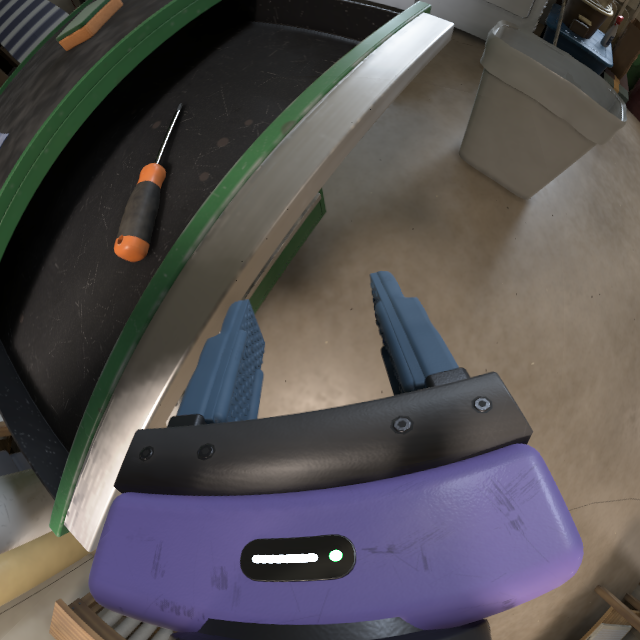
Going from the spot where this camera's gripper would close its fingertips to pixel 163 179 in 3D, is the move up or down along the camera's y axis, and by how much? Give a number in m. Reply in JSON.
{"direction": "up", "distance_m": 0.137}

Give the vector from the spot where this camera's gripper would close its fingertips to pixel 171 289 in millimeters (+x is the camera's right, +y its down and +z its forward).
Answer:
(-86, -13, 18)

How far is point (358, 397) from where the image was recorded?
3.450 feet

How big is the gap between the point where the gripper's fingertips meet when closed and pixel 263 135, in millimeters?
123

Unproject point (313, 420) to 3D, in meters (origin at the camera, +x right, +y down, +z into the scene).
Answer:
(-0.001, 0.022, 0.065)

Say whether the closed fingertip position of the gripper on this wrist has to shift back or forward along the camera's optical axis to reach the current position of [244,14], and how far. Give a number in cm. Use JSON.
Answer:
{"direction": "forward", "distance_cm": 14.2}

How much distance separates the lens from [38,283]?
0.28 m

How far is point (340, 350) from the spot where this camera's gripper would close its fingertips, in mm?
935

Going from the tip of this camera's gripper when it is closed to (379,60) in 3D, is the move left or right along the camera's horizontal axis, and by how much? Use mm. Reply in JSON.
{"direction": "right", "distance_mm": 50}

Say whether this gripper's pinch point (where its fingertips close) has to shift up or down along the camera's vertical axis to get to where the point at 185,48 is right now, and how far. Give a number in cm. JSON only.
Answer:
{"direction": "up", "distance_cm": 40.5}

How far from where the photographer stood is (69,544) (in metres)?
0.83

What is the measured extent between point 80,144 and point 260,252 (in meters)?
0.40

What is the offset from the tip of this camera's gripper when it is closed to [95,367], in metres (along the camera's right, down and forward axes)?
(-0.222, 0.052, 0.100)

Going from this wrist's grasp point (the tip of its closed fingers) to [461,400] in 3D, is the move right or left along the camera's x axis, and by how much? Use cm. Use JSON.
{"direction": "right", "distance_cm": 3.3}

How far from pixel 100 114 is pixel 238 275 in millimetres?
423

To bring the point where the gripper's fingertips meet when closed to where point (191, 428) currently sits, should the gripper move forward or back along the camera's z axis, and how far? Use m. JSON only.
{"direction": "back", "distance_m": 0.084}

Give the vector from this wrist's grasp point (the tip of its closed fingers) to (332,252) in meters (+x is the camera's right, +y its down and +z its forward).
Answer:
(0.049, -0.244, 0.974)

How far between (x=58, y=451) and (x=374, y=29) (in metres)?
0.60

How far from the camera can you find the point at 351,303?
1097 millimetres

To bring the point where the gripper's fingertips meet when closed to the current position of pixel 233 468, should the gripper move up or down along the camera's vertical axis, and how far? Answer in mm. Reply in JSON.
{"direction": "down", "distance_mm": 36}
